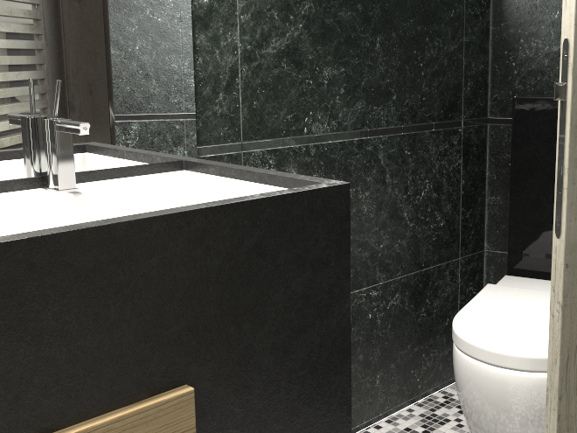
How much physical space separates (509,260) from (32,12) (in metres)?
1.87

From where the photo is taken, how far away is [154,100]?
1.96 meters

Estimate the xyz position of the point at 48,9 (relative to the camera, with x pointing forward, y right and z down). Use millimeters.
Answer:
(1760, -530, -463)

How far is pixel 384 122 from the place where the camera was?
2600mm

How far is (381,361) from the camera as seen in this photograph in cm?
277

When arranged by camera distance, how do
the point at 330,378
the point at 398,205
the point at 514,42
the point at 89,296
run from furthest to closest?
the point at 514,42, the point at 398,205, the point at 330,378, the point at 89,296

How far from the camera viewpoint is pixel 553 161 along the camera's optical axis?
2.66 m

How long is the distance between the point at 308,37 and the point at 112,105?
2.31 ft

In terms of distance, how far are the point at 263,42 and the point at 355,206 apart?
0.66 meters

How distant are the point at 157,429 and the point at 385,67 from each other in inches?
62.0

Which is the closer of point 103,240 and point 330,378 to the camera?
point 103,240

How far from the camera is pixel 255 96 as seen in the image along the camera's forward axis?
2227 mm

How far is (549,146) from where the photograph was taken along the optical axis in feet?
8.73

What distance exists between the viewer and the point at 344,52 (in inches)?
95.7

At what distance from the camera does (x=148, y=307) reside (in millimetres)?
1364

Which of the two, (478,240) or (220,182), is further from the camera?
(478,240)

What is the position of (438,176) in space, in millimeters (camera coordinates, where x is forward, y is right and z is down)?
(2840, 566, -152)

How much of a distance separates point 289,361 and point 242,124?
84cm

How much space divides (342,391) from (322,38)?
1139 mm

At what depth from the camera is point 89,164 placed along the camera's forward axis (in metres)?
1.88

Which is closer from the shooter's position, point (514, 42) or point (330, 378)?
point (330, 378)

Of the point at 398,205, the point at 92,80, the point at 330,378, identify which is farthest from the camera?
the point at 398,205

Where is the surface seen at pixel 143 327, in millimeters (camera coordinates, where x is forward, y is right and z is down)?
(1364, -247, 191)
